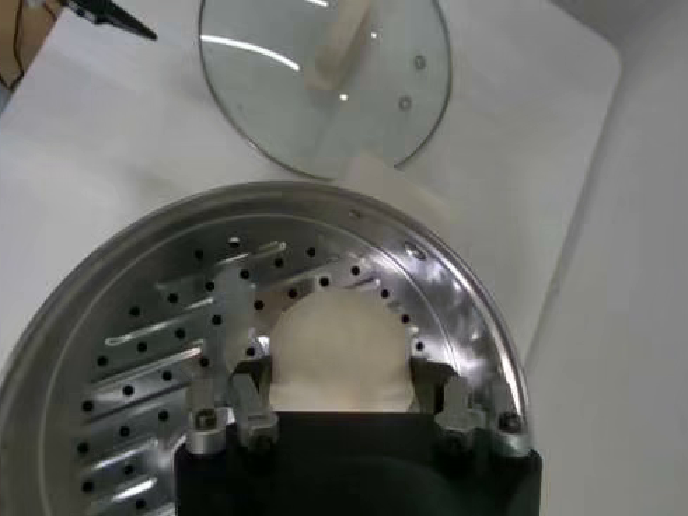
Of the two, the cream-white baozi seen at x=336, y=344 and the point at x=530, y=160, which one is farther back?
the point at x=530, y=160
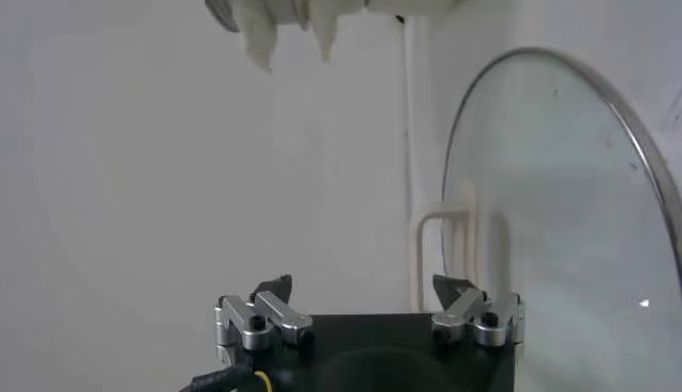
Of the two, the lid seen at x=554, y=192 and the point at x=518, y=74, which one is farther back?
the point at x=518, y=74
